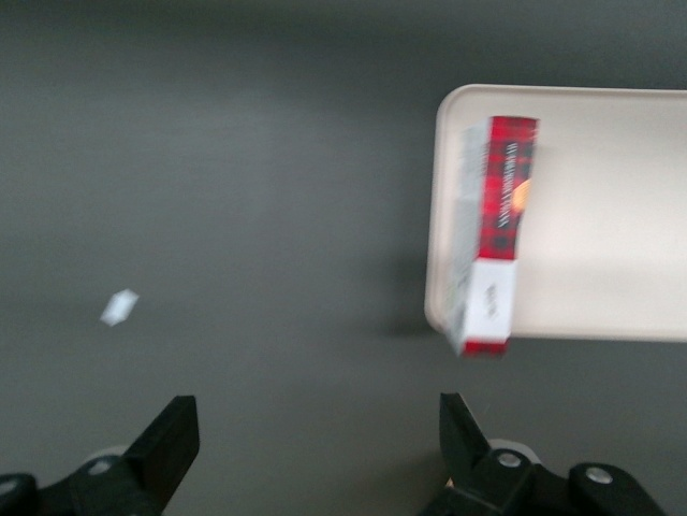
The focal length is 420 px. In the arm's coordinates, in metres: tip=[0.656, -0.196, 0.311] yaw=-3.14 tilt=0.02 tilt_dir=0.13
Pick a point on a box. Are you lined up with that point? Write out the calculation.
Box: at (494, 226)
Spot straight below the gripper: (339, 265)
Error right in the picture ≈ 0.121 m
Error up in the picture ≈ 0.053 m
Picture right, in the arm's axes = (cos(yaw), sin(yaw)) = (cos(-3.14), sin(-3.14)) = (-1.000, -0.002)
Picture up, in the arm's axes = (-sin(yaw), cos(yaw)) = (0.002, -1.000)
Move = error right · picture right + error up · picture up = 0.121 · (-1.000, -0.002) + 0.053 · (0.002, -1.000) = (-0.121, -0.053) m
Goal = tip + move = (0.656, -0.196) + (-0.121, -0.053) = (0.535, -0.249) m
Distance to move = √((-0.121)² + (-0.053)²) = 0.132 m
Lined up (within 0.02 m)? 0.132 ≥ 0.02, so no
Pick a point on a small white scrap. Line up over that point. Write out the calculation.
Small white scrap: at (119, 306)
Spot straight below the gripper: (339, 265)
Error right in the picture ≈ -0.251 m
Error up in the picture ≈ -0.046 m
Picture right, in the arm's axes = (cos(yaw), sin(yaw)) = (cos(-3.14), sin(-3.14)) = (-1.000, -0.002)
Picture up, in the arm's axes = (-sin(yaw), cos(yaw)) = (0.002, -1.000)
Move = error right · picture right + error up · picture up = -0.251 · (-1.000, -0.002) + (-0.046) · (0.002, -1.000) = (0.251, 0.047) m
Goal = tip + move = (0.656, -0.196) + (0.251, 0.047) = (0.907, -0.149) m
Distance to move = √(0.251² + 0.047²) = 0.255 m
Lined up already (within 0.02 m)? 0.255 ≥ 0.02, so no
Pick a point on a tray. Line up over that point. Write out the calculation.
Tray: at (612, 215)
Spot straight below the gripper: (339, 265)
Error right in the picture ≈ 0.294 m
Error up in the picture ≈ 0.053 m
Picture right, in the arm's axes = (cos(yaw), sin(yaw)) = (cos(-3.14), sin(-3.14)) = (-1.000, -0.002)
Picture up, in the arm's axes = (-sin(yaw), cos(yaw)) = (0.002, -1.000)
Move = error right · picture right + error up · picture up = 0.294 · (-1.000, -0.002) + 0.053 · (0.002, -1.000) = (-0.294, -0.054) m
Goal = tip + move = (0.656, -0.196) + (-0.294, -0.054) = (0.362, -0.250) m
Distance to move = √((-0.294)² + (-0.054)²) = 0.299 m
Lined up already (within 0.02 m)? 0.299 ≥ 0.02, so no
